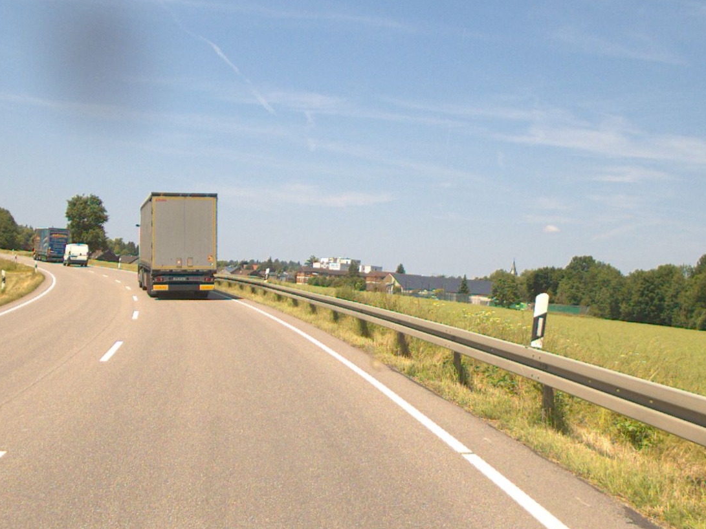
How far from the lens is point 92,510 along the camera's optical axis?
6.42 m

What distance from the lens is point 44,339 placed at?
20.8m

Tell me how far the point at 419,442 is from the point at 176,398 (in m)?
3.82

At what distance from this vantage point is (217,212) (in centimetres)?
3926

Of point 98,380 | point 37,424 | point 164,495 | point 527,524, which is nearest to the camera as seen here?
point 527,524

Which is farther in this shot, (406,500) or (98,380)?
(98,380)

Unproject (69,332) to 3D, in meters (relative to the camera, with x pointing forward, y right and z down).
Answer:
(22.87, -6.29, 1.45)

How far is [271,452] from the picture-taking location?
8527mm

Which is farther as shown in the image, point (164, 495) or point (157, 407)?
point (157, 407)

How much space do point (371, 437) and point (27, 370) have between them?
7148 millimetres

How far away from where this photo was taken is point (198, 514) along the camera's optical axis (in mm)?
6411

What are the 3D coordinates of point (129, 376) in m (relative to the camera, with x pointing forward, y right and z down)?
(14.24, -3.07, 1.47)

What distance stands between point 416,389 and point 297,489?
5.82 meters

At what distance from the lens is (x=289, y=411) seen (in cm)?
1096

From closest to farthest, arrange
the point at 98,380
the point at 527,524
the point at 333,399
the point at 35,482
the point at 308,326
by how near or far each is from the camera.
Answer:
1. the point at 527,524
2. the point at 35,482
3. the point at 333,399
4. the point at 98,380
5. the point at 308,326

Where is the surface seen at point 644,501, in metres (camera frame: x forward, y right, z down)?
(6.98, 1.90, 1.48)

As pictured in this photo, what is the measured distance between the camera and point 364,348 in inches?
757

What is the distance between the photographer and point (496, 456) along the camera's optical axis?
8.44 m

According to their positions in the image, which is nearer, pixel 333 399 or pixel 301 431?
pixel 301 431

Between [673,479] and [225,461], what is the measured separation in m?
3.29

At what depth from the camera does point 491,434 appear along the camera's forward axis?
9559 mm

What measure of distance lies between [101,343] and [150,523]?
14294 millimetres

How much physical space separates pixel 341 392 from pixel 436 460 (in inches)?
180
